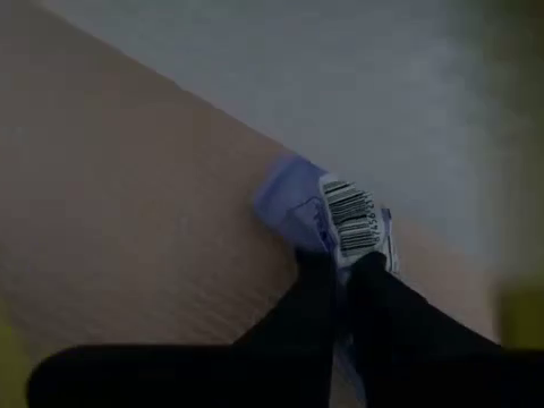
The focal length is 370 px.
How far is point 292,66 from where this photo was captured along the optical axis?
125mm

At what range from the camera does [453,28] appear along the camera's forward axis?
0.136m

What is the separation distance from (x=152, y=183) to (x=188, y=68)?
39 millimetres

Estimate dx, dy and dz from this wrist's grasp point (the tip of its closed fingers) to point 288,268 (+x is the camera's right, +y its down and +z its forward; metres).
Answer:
(-0.015, 0.001, 0.007)

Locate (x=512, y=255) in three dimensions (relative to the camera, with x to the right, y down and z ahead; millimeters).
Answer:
(87, 19, 125)

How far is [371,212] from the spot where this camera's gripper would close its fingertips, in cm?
1.9

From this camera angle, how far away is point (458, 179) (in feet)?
0.416

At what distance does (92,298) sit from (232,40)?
91mm

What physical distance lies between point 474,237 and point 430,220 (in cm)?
1.8

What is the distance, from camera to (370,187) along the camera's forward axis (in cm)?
12.2

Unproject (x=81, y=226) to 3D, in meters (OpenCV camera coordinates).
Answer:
(-0.055, 0.006, 0.111)

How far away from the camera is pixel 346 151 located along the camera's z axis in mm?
123

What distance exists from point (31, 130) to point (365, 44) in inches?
4.35

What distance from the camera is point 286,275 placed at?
0.114 meters

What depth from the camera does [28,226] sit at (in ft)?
0.358

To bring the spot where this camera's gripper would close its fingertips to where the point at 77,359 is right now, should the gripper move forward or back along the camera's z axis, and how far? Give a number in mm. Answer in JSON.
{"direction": "back", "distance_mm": 71}

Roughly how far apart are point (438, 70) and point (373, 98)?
0.030 metres

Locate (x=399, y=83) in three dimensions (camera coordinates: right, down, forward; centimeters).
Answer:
(4.6, -4.4, 12.9)

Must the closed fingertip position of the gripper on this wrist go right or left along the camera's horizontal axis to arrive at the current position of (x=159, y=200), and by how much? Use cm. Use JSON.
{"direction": "left", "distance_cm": 5.4}

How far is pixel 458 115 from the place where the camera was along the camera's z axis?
131 millimetres

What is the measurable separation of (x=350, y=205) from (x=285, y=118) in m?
0.038

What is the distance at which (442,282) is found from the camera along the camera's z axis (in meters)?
0.120
